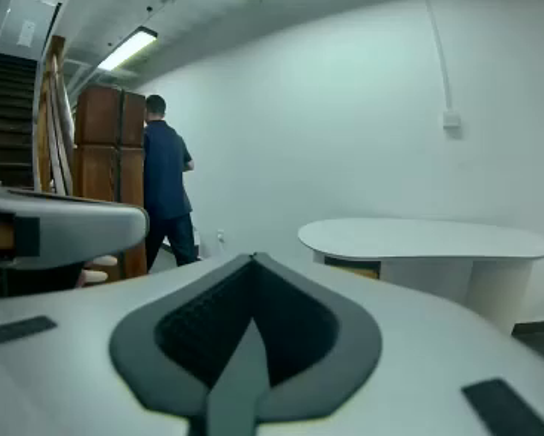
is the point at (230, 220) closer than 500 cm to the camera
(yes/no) Yes.
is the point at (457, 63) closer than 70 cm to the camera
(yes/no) No.
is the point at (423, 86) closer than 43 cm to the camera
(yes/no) No.
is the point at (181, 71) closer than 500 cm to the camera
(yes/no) Yes.
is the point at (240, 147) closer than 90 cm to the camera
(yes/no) No.
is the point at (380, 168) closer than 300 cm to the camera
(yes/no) Yes.
